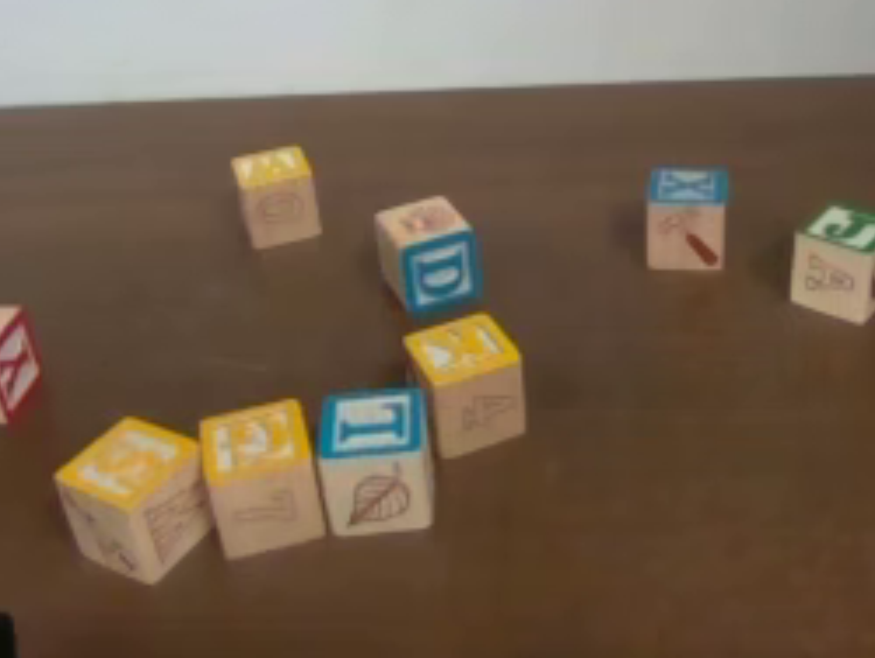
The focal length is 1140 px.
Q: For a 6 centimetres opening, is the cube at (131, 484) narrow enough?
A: Yes
